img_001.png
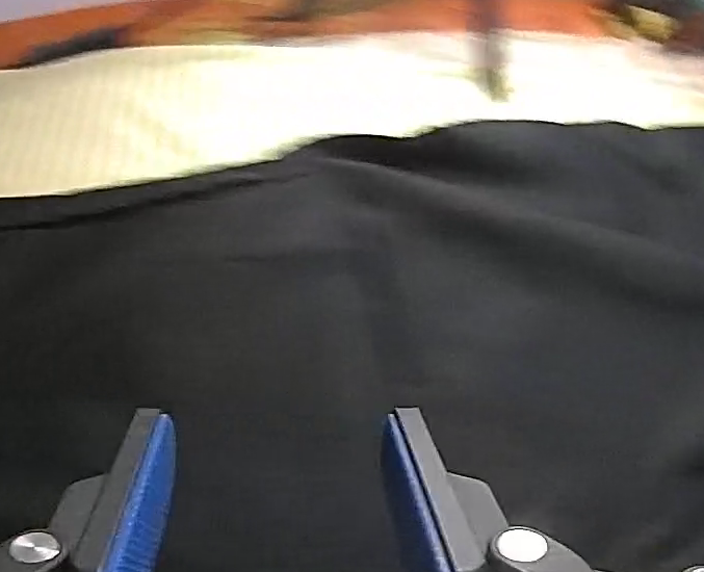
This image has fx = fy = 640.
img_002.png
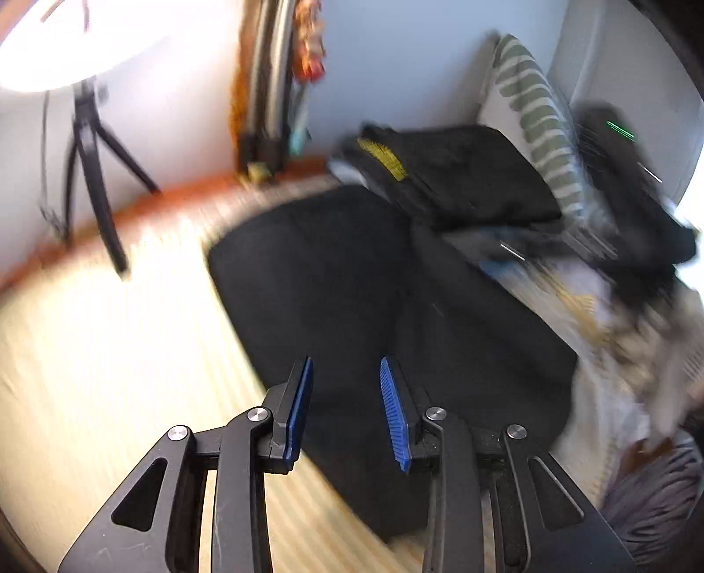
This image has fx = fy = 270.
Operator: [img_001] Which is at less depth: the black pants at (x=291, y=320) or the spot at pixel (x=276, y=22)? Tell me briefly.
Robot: The black pants at (x=291, y=320), I think.
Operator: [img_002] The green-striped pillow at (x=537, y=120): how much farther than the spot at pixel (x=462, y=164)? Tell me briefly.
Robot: 0.144 m, approximately.
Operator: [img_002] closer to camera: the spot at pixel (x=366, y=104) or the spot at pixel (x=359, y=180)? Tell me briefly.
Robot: It's the spot at pixel (x=359, y=180).
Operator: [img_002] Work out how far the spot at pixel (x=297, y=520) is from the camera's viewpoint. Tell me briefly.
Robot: 0.108 m, roughly.
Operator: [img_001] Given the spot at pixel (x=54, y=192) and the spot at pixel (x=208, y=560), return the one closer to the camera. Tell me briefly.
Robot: That's the spot at pixel (x=208, y=560).
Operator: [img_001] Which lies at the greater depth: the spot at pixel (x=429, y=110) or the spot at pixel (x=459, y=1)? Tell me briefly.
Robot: The spot at pixel (x=459, y=1) is the more distant one.
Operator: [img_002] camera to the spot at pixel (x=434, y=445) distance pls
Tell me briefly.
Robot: 0.065 m from the camera.
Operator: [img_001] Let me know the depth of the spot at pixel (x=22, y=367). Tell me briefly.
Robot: The spot at pixel (x=22, y=367) sits about 0.202 m away.
